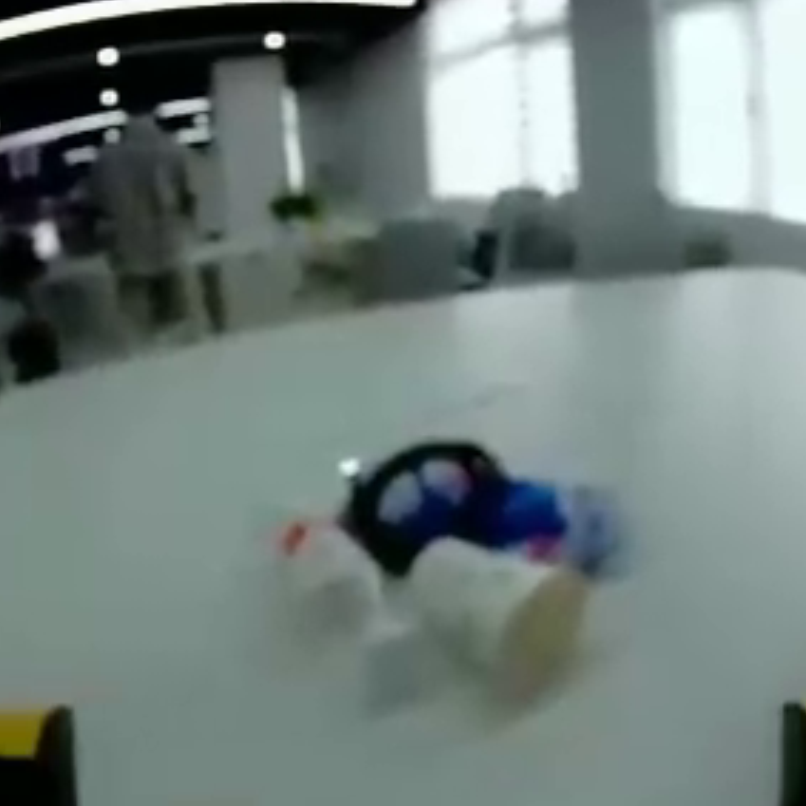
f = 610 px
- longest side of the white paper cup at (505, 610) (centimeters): 9.5
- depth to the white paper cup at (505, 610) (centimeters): 28.7
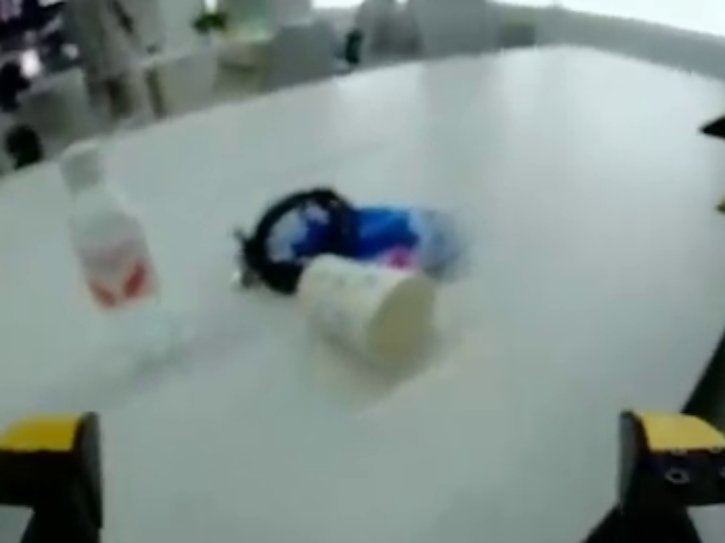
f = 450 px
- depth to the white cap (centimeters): 25.3
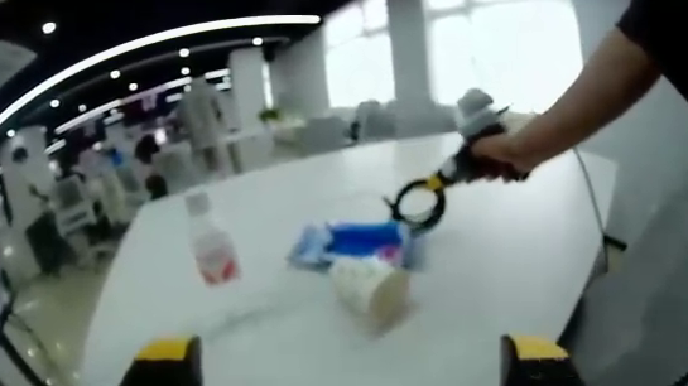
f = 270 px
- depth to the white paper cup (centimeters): 28.4
